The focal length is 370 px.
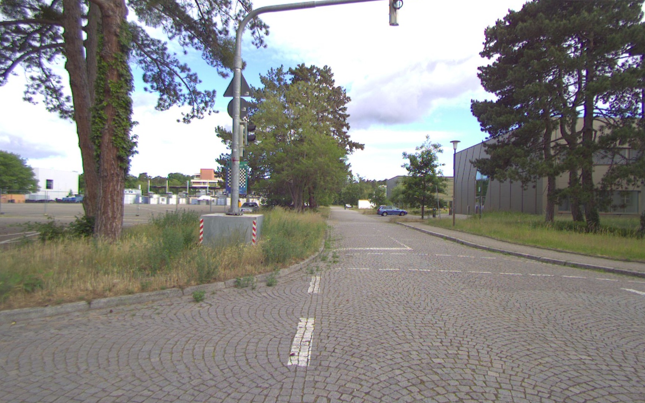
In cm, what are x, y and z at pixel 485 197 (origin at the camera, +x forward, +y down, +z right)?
(5053, -50, 2168)

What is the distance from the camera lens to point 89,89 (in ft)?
34.8

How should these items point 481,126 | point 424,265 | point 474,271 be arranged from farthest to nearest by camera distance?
point 481,126 > point 424,265 > point 474,271

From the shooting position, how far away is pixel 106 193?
931cm

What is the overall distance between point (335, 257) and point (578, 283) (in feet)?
17.6

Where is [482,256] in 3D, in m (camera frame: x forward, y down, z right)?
(11.04, 1.53, 4.64)

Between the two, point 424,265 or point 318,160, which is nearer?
point 424,265

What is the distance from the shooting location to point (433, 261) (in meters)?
9.63

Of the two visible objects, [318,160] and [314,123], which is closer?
[318,160]

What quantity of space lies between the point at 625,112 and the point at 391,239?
19693 millimetres

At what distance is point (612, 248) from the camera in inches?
490

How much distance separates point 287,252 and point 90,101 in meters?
6.09

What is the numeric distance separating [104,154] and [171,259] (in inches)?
146

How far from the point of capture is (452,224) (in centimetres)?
2325

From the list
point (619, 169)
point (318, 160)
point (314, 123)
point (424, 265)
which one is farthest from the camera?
point (314, 123)

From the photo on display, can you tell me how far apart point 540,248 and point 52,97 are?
1869 cm

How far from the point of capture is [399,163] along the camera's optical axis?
37.4 metres

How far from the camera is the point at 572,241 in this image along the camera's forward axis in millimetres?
13944

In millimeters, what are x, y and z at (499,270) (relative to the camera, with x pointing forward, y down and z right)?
(8580, 1500, 3963)

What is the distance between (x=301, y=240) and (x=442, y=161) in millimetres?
28328

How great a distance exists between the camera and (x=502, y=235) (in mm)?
16594

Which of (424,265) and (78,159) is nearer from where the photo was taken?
(424,265)

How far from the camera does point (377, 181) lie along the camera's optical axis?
2651 inches
